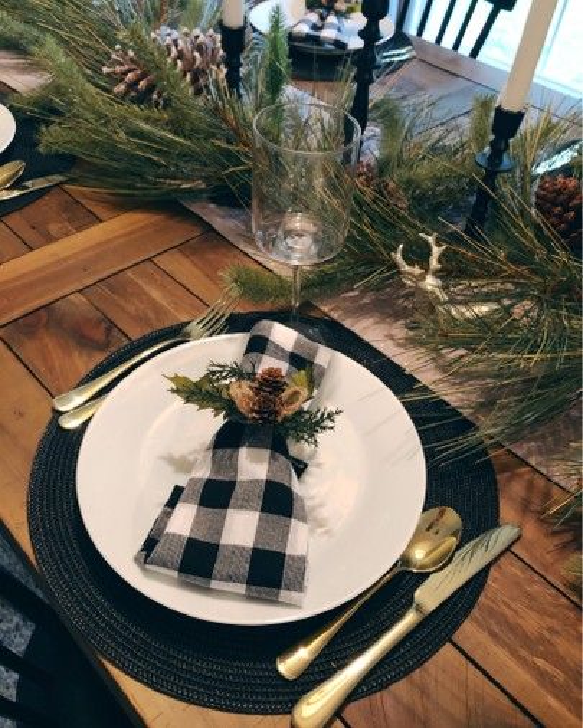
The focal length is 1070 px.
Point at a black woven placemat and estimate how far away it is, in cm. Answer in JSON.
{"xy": [223, 646], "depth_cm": 75.6}
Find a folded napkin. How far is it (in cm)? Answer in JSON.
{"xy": [243, 497], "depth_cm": 78.3}
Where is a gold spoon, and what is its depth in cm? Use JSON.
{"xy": [412, 558], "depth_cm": 79.9}
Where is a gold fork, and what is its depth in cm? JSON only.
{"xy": [186, 334], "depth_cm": 97.3}
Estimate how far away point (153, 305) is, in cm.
102.1
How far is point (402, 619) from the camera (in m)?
0.772
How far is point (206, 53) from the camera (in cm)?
122.4
